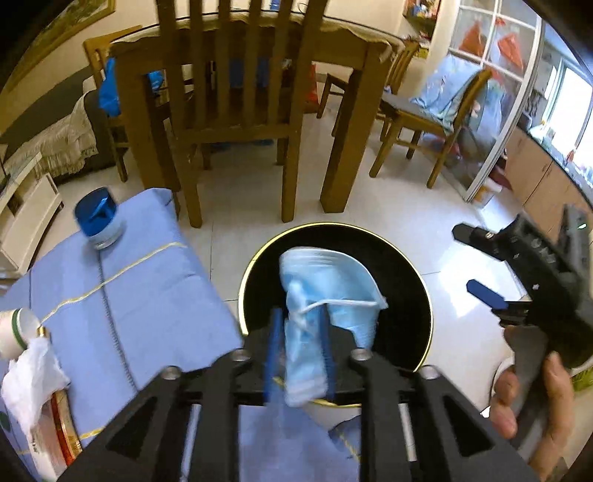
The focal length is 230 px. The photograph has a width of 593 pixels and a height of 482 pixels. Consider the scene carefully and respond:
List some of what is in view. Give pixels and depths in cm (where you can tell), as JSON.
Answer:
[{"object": "table", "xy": [141, 297], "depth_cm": 19.4}, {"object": "blue-lidded jar", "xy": [97, 219]}, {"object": "white cup", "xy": [15, 330]}, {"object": "light-blue face mask", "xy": [326, 282]}, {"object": "crumpled white plastic bag", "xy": [30, 375]}, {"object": "red wrapper", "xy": [63, 423]}]

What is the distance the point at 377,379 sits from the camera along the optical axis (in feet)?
0.205

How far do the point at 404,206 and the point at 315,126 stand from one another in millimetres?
969

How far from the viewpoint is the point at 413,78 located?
122.7 centimetres

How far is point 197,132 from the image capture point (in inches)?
21.12

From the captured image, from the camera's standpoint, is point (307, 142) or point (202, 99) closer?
point (202, 99)

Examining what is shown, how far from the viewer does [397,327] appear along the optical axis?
0.311 meters

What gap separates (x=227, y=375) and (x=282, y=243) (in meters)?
0.242

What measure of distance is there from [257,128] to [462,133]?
5.021ft

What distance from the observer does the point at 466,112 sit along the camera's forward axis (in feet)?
2.632

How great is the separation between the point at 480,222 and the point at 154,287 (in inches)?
66.35

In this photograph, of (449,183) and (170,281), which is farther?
(449,183)

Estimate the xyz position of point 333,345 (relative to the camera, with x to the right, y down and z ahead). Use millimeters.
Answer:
(14, 36, 87)

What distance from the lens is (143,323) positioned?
0.179 metres

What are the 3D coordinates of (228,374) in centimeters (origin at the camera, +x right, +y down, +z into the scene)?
(-2.3, 3.9, 6.5)

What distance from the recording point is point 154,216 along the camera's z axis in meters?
0.259

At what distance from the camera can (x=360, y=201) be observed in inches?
41.52

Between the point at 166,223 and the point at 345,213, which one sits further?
the point at 345,213
